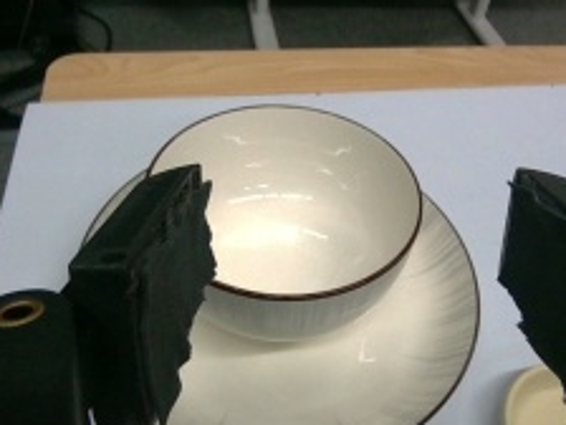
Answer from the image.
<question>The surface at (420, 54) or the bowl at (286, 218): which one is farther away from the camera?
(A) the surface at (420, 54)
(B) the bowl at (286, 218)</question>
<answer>A</answer>
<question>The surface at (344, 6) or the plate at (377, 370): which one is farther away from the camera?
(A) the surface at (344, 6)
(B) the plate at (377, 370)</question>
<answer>A</answer>
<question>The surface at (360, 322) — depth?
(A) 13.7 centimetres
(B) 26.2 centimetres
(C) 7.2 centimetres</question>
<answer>B</answer>
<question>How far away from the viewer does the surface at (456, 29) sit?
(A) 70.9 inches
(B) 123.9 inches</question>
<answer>A</answer>
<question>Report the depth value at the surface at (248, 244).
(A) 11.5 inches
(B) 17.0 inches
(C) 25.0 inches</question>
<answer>A</answer>
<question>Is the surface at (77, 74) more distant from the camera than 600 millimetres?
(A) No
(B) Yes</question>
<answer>A</answer>
